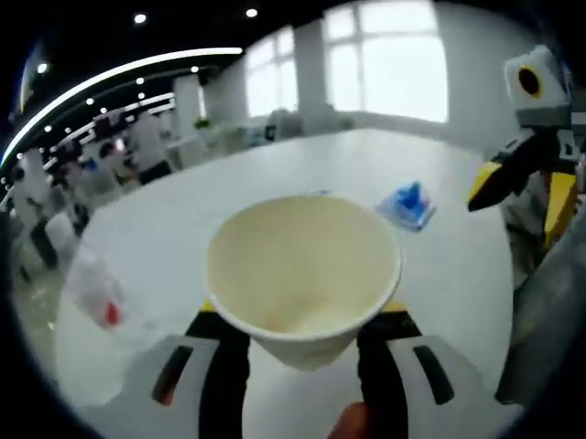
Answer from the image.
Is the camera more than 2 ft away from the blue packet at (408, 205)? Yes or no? no
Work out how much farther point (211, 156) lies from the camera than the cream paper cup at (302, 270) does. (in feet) about 8.0 ft
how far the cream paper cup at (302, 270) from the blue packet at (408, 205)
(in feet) about 1.1 ft
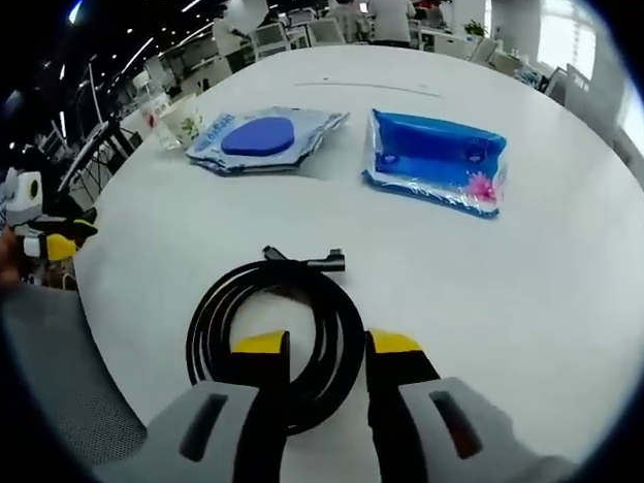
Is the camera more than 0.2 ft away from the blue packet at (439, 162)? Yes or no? yes
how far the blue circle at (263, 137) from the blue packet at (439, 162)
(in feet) about 0.6 ft
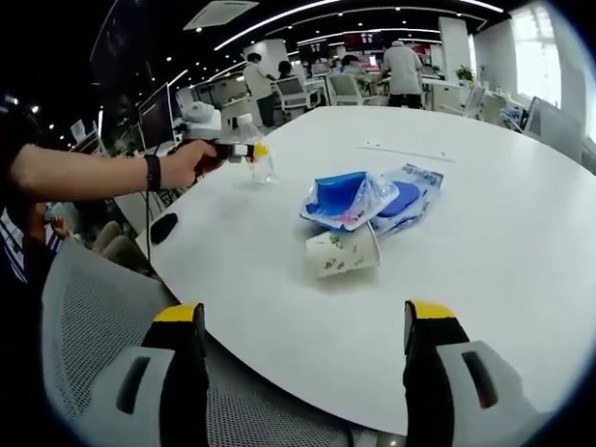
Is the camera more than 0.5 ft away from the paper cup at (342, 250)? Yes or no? yes
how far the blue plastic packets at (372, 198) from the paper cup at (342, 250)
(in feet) about 0.2 ft
